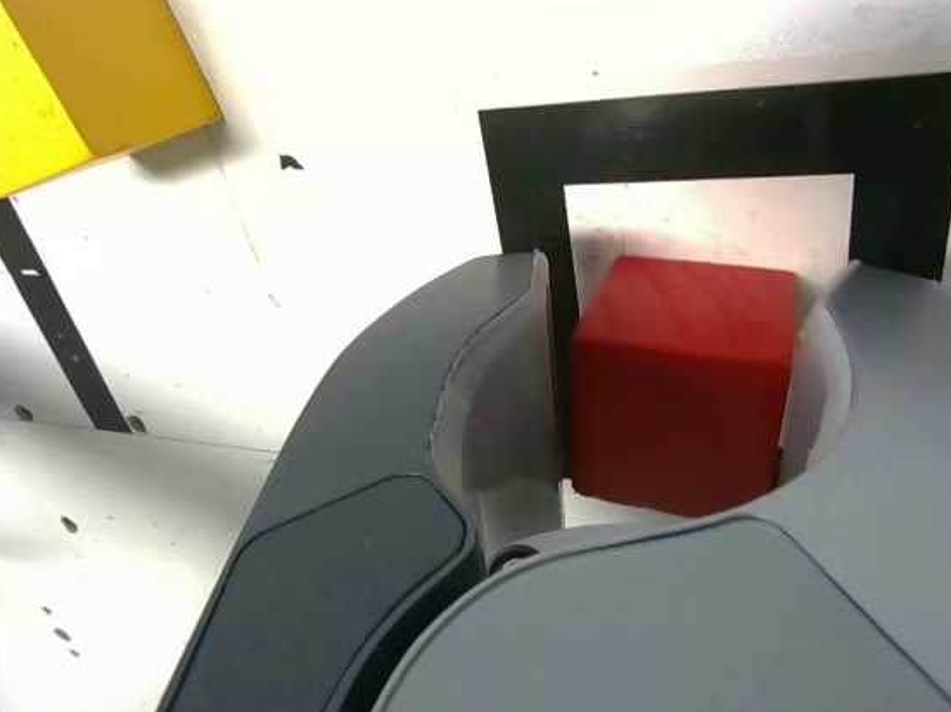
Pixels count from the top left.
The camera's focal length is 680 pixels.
### Pick the item nearer the photo's right edge: the narrow black strip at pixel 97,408 or the red cube at pixel 685,343?
A. the narrow black strip
B. the red cube
B.

### If the yellow cube at pixel 97,78 started tipping sideways toward the red cube at pixel 685,343, which side of the yellow cube at pixel 97,78, right or left as the camera sees it, would need a brace?
A. right
B. left
A.

### If the narrow black strip is ranked as more distant from the camera than the red cube at pixel 685,343, is that ranking correct or wrong?
A. correct
B. wrong
A.

### For a time-of-flight sensor at the lens, would the narrow black strip or the yellow cube at pixel 97,78 return its echo later? Pick the yellow cube at pixel 97,78 or the narrow black strip.
A. the yellow cube
B. the narrow black strip
B.

### Suppose the narrow black strip gets nudged to the left in the picture; would it end up more centred?
A. yes
B. no
B.

